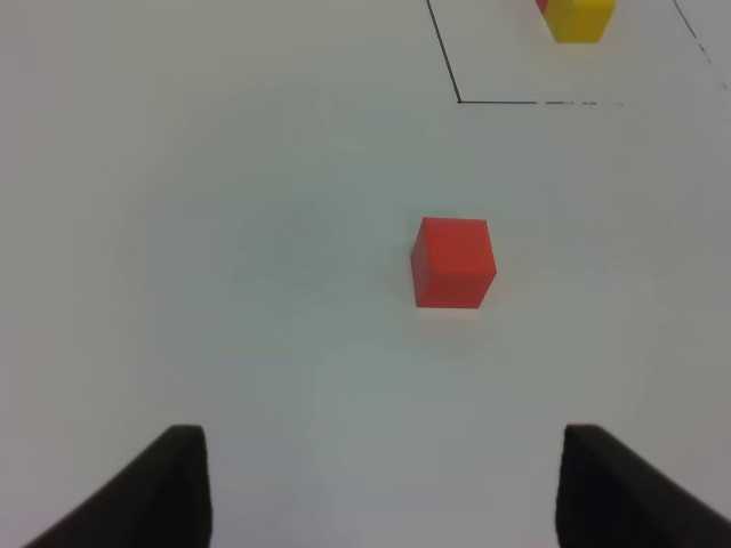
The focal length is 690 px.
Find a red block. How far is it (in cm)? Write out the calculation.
Pixel: (452, 262)
Edge pixels: (454, 219), (454, 307)
Span in the image = 307 - 219 = 88 px
Physical span ≈ 5.1 cm
Depth = focal length × physical span / span in the image = 690 × 5.1 / 88 = 40.0 cm
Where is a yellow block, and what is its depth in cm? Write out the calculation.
Pixel: (575, 19)
Edge pixels: (546, 21), (608, 21)
Span in the image = 608 - 546 = 62 px
Physical span ≈ 5.1 cm
Depth = focal length × physical span / span in the image = 690 × 5.1 / 62 = 56.8 cm
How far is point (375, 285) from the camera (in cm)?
41.3
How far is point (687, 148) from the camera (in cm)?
52.7
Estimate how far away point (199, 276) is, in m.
0.400
